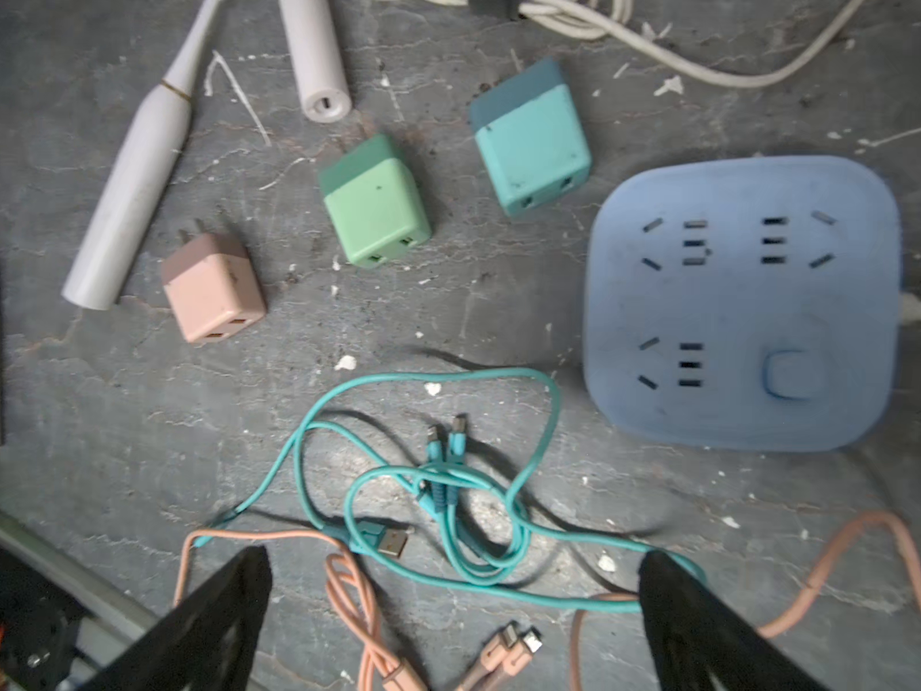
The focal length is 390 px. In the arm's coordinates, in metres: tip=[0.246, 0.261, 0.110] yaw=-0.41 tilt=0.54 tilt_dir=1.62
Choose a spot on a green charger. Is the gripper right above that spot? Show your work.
Green charger: at (369, 188)
Spot straight below the gripper: (512, 460)
Offset right in the image ≈ -0.063 m
Offset up in the image ≈ 0.119 m
Image right, in the arm's axes = (cos(yaw), sin(yaw)) = (cos(-0.41), sin(-0.41)) = (0.917, -0.399)
Image up, in the arm's axes = (-sin(yaw), cos(yaw)) = (0.399, 0.917)
Move = offset right × image right + offset up × image up = -0.063 × (0.917, -0.399) + 0.119 × (0.399, 0.917) = (-0.010, 0.134) m
Goal = tip + move = (0.246, 0.261) + (-0.010, 0.134) = (0.236, 0.395) m
Length of the move = √((-0.010)² + 0.134²) = 0.134 m
Lined up (within 0.02 m)? 0.134 ≥ 0.02, so no
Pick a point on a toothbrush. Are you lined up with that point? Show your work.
Toothbrush: at (147, 154)
Spot straight below the gripper: (512, 460)
Offset right in the image ≈ -0.207 m
Offset up in the image ≈ 0.152 m
Image right, in the arm's axes = (cos(yaw), sin(yaw)) = (cos(-0.41), sin(-0.41)) = (0.917, -0.399)
Image up, in the arm's axes = (-sin(yaw), cos(yaw)) = (0.399, 0.917)
Move = offset right × image right + offset up × image up = -0.207 × (0.917, -0.399) + 0.152 × (0.399, 0.917) = (-0.129, 0.222) m
Goal = tip + move = (0.246, 0.261) + (-0.129, 0.222) = (0.117, 0.483) m
Length of the move = √((-0.129)² + 0.222²) = 0.257 m
Lined up (within 0.02 m)? 0.257 ≥ 0.02, so no
